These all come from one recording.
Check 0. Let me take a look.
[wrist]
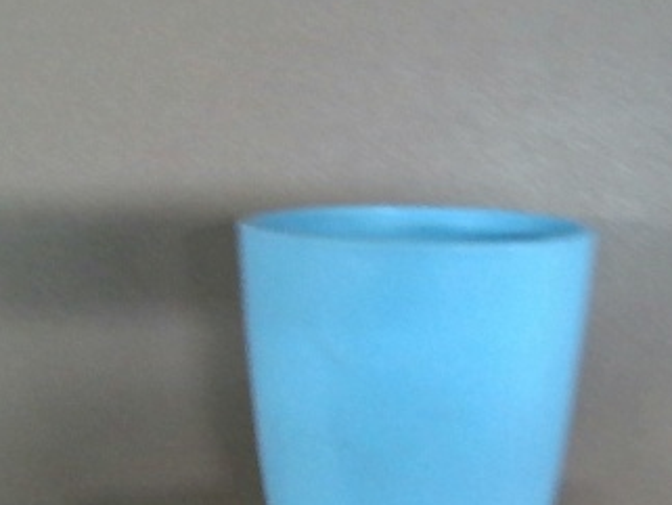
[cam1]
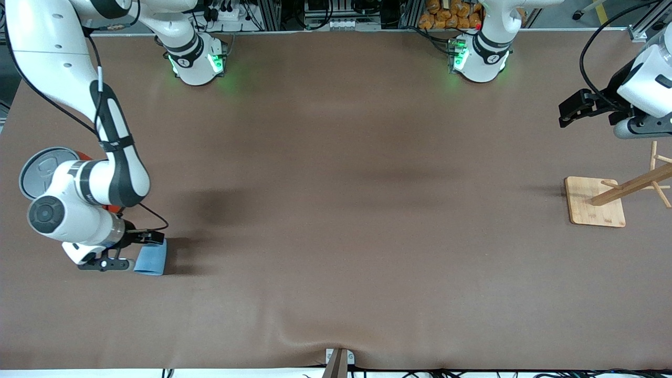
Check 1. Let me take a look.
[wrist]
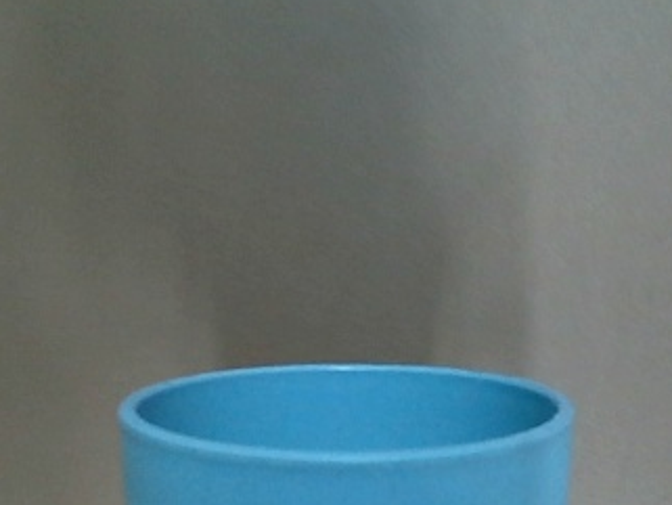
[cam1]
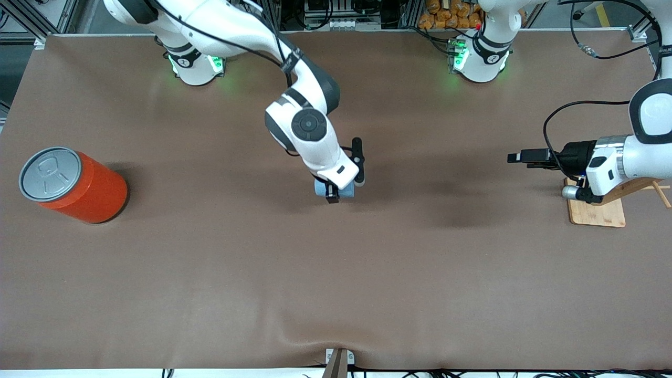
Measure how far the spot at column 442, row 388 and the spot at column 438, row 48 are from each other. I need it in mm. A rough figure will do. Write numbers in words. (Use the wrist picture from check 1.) One hundred twenty-nine millimetres
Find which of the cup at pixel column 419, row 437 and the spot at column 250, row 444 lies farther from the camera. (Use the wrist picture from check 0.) The spot at column 250, row 444
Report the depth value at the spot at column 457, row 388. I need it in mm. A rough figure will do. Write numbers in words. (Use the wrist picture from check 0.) One hundred fifty-one millimetres
